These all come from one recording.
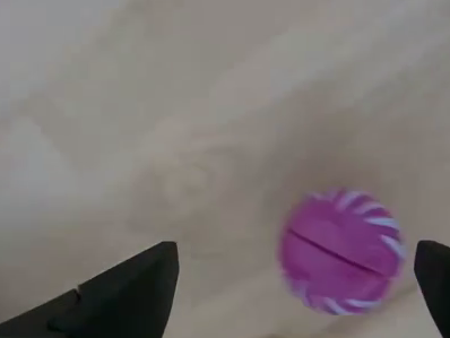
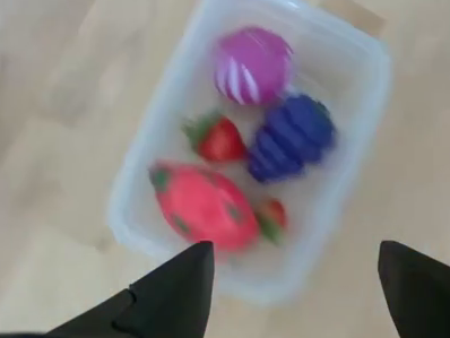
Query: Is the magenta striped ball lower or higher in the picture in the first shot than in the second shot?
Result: Lower.
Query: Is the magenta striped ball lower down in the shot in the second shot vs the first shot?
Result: No.
